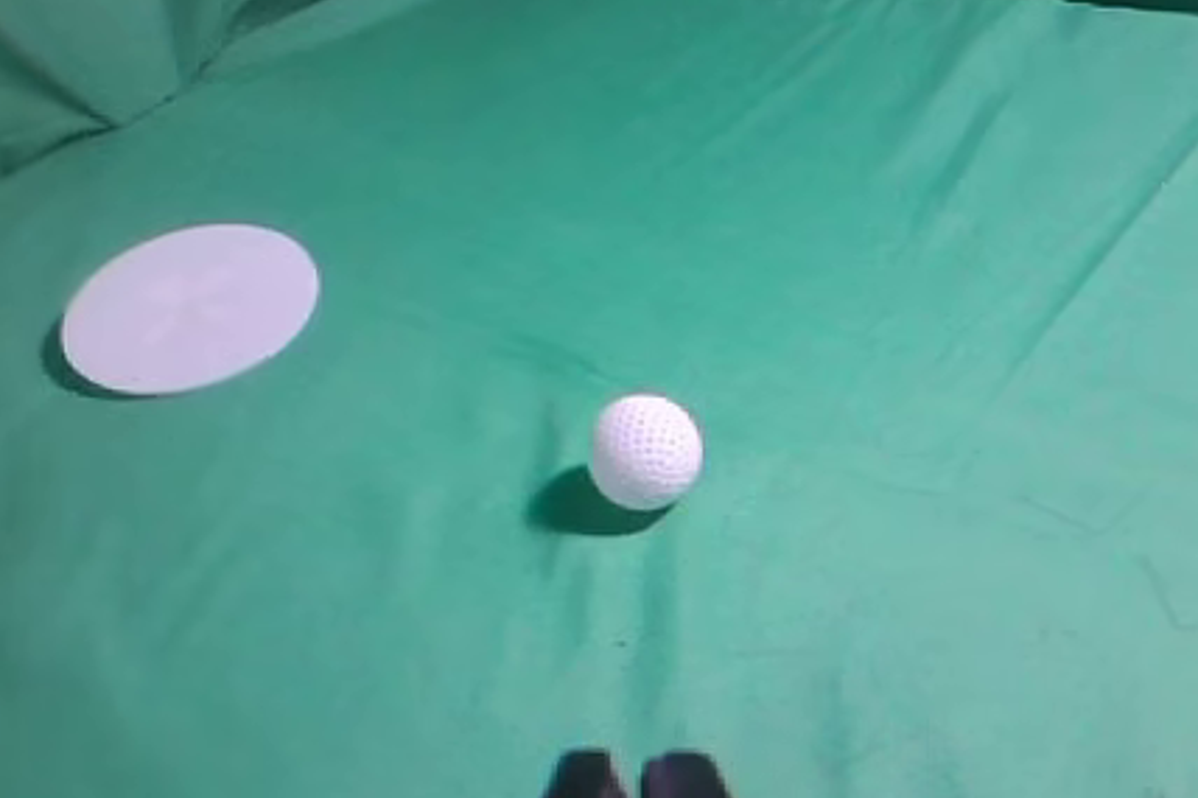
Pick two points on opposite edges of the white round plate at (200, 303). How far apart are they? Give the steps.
Actual size ≈ 12.0 cm
Opposite edges: (66, 350), (316, 267)
Size in pixels = √((316 − 66)² + (350 − 267)²) = 263 px
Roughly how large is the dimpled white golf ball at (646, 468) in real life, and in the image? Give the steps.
Actual size ≈ 3.9 cm
Opposite edges: (646, 396), (646, 511)
Size in pixels = 511 − 396 = 115 px
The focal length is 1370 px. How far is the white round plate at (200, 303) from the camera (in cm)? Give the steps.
Distance from the camera = focal length × actual size ÷ size in pixels = 1370 × 12.0 ÷ 263 = 62.5 cm
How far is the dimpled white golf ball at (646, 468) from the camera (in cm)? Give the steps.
Distance from the camera = focal length × actual size ÷ size in pixels = 1370 × 3.9 ÷ 115 = 46.5 cm
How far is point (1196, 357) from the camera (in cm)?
48.6
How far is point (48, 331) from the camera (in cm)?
66.4
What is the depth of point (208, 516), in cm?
53.4
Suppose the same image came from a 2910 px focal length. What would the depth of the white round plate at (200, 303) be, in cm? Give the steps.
Distance from the camera = focal length × actual size ÷ size in pixels = 2910 × 12.0 ÷ 263 = 132.8 cm
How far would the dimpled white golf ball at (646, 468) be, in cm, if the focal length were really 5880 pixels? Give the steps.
Distance from the camera = focal length × actual size ÷ size in pixels = 5880 × 3.9 ÷ 115 = 199.4 cm
